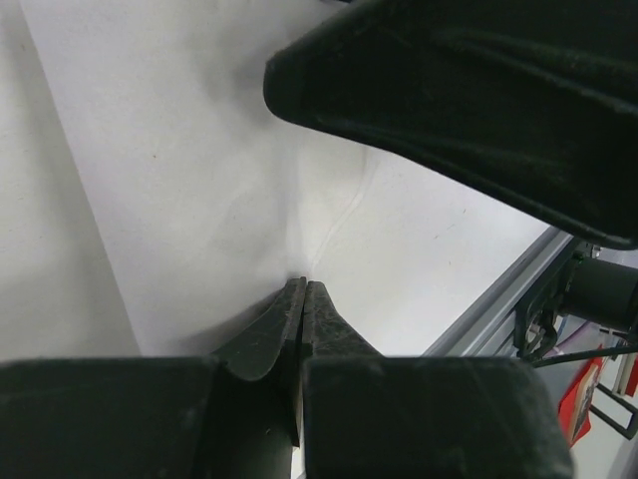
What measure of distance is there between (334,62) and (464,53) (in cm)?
2.3

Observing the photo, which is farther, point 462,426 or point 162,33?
point 162,33

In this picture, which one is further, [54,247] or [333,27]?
[54,247]

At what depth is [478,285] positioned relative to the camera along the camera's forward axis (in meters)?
0.276

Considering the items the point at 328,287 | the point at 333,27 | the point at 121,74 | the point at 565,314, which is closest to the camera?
the point at 333,27

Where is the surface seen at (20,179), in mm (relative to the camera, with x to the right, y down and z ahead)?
(-67, -15, 86)

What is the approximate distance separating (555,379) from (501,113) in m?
0.591

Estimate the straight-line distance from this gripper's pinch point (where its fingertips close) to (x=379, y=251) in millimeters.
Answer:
50

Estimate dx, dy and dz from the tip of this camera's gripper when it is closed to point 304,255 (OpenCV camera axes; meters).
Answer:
(-0.001, -0.012, 0.003)

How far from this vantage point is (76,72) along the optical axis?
0.088 meters

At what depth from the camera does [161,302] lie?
4.60 inches

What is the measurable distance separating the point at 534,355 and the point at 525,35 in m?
0.402

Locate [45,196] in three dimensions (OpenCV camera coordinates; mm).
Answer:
(-65, -11, 90)

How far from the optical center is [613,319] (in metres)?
0.357

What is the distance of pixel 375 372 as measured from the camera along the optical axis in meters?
0.033

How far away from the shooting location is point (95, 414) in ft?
0.100

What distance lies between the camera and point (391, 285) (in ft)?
0.652

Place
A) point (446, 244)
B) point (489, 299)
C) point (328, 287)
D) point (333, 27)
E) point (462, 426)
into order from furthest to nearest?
point (489, 299) > point (446, 244) > point (328, 287) > point (333, 27) > point (462, 426)

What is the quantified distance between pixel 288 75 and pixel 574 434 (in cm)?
89.0

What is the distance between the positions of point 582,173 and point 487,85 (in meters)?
0.027

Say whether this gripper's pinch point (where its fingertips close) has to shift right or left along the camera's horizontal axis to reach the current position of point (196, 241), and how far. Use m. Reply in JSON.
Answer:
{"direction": "left", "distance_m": 0.033}

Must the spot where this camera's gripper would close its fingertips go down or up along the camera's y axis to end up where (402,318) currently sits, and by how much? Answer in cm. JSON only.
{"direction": "down", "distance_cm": 2.4}

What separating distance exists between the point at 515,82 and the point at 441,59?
1.4 centimetres

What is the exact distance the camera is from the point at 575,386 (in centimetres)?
63.1

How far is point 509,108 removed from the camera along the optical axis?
2.82 inches

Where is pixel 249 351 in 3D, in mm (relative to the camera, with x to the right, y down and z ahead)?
(-15, 22, 81)
